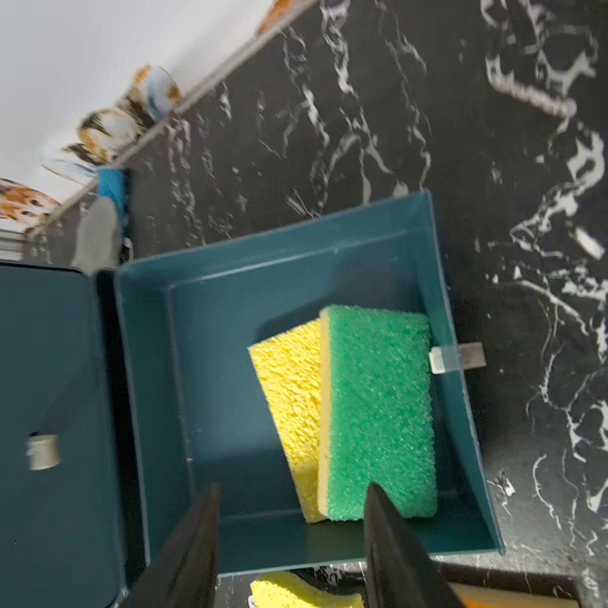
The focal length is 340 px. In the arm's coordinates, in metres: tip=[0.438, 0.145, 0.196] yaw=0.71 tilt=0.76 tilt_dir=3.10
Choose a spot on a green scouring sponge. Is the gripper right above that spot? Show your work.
Green scouring sponge: pixel (376, 408)
Going straight down, the gripper lands at: (430, 400)
Offset right in the picture ≈ -0.027 m
Offset up in the picture ≈ -0.003 m
Picture right, in the arm's axes = (cos(yaw), sin(yaw)) = (cos(0.71), sin(0.71)) = (0.758, 0.652)
Picture up, in the arm's axes = (-sin(yaw), cos(yaw)) = (-0.652, 0.758)
Move = offset right · picture right + offset up · picture up = -0.027 · (0.758, 0.652) + (-0.003) · (-0.652, 0.758) = (-0.019, -0.020) m
New position = tip + move = (0.438, 0.145) + (-0.019, -0.020) = (0.419, 0.125) m
Length of the move = √((-0.019)² + (-0.020)²) = 0.028 m
Lined up (within 0.02 m)? 0.028 ≥ 0.02, so no
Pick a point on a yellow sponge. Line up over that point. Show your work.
Yellow sponge: pixel (285, 357)
Going straight down, the gripper lands at: (430, 400)
Offset right in the picture ≈ -0.088 m
Offset up in the picture ≈ 0.022 m
Picture right, in the arm's axes = (cos(yaw), sin(yaw)) = (cos(0.71), sin(0.71)) = (0.758, 0.652)
Picture up, in the arm's axes = (-sin(yaw), cos(yaw)) = (-0.652, 0.758)
Move = offset right · picture right + offset up · picture up = -0.088 · (0.758, 0.652) + 0.022 · (-0.652, 0.758) = (-0.081, -0.041) m
New position = tip + move = (0.438, 0.145) + (-0.081, -0.041) = (0.357, 0.104) m
Length of the move = √((-0.081)² + (-0.041)²) = 0.091 m
Lined up already (within 0.02 m)? 0.091 ≥ 0.02, so no
